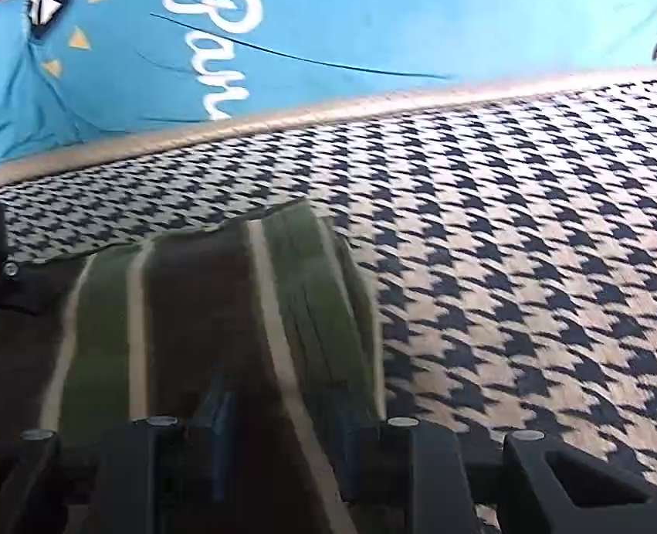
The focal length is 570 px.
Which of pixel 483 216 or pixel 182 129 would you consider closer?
pixel 483 216

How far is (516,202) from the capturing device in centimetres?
30.0

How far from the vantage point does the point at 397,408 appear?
200mm

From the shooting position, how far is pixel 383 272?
269mm

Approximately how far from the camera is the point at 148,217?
13.64 inches

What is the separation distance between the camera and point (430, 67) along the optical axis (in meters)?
0.45

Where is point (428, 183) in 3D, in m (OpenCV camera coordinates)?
(0.058, -0.048, 0.328)

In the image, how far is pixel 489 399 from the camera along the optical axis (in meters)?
0.20

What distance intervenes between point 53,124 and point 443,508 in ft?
1.64

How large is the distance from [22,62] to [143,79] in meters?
0.12

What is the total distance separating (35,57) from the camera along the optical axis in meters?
0.45

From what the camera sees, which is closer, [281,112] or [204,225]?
[204,225]

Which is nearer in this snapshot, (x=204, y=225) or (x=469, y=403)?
(x=469, y=403)

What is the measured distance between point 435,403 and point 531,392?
3.5 centimetres

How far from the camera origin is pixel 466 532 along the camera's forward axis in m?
0.06

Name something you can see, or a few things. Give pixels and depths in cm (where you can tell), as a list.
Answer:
- striped garment (195, 311)
- sofa (620, 265): 24.3 cm
- blue cover (350, 32): 44.4 cm

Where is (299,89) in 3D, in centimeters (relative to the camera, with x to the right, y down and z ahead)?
(-2.3, -14.6, 45.8)
